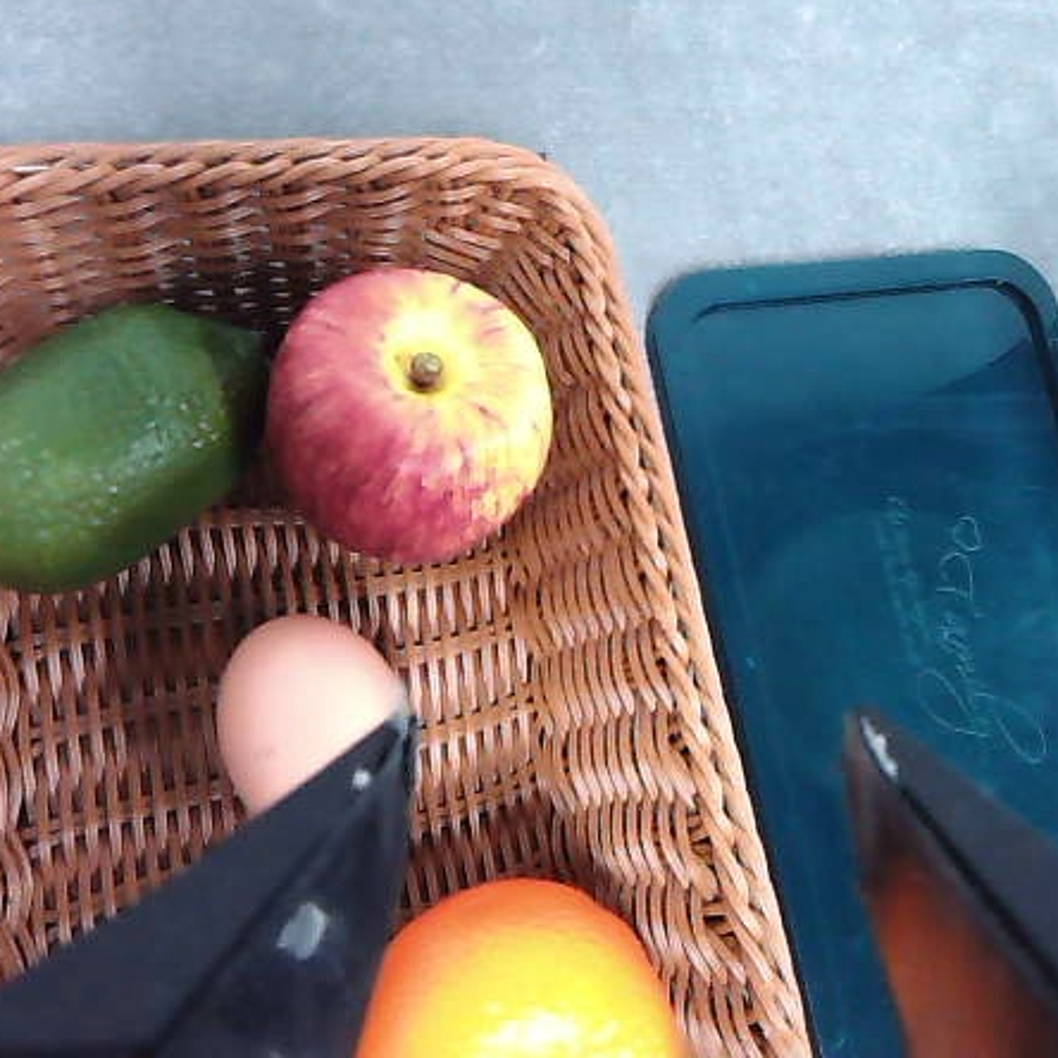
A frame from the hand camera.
Q: After a pan to centre the green fruit @ 117,427 that stops halfway, on which side of centre does the green fruit @ 117,427 remain, right or left?
A: Left
Q: To get rid of the green fruit @ 117,427 with a single half-width crop, which side should I cut away, left or right?
A: Left
Q: To move the egg @ 308,687 onto the spot of the orange @ 513,968 by the shortest path, which way does it go in the image, right or left?
A: Right
Q: In the camera's view, which way would the egg @ 308,687 need to slide to line up with the orange @ 513,968: right or left?
A: Right
